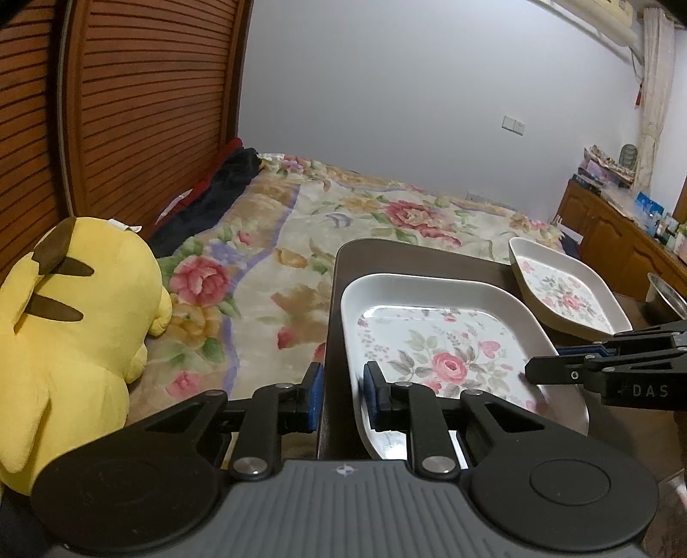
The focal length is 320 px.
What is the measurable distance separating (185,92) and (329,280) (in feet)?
2.009

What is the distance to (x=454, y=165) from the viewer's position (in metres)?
1.864

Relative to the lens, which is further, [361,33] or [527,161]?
[527,161]

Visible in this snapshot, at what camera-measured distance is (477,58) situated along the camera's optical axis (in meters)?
1.407

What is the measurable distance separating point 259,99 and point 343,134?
58.1 centimetres

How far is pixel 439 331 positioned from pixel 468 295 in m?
0.043

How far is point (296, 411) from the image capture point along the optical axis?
0.314 ft

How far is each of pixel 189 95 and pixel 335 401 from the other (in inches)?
33.43

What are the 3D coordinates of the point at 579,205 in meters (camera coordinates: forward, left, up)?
(1.696, -1.572, 0.631)

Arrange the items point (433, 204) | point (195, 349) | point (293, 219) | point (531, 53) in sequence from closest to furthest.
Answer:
point (195, 349) < point (293, 219) < point (433, 204) < point (531, 53)

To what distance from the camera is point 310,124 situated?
1742mm

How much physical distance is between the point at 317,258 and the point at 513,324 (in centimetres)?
56.1

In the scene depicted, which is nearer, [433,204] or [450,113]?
[433,204]

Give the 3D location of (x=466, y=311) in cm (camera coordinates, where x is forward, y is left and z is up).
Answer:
(23.0, -8.9, -1.0)

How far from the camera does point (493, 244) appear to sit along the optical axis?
1031 millimetres

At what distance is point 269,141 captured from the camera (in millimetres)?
1814

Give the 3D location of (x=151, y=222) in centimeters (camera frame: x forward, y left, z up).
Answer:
(63.3, 46.3, 17.7)

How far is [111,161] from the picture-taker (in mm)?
427

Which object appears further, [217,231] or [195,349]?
[217,231]

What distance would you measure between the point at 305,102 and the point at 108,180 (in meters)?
1.564

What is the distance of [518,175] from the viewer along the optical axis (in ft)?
6.074

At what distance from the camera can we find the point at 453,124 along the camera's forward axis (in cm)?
169.4

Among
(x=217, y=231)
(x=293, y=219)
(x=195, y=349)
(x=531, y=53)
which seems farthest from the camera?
(x=531, y=53)
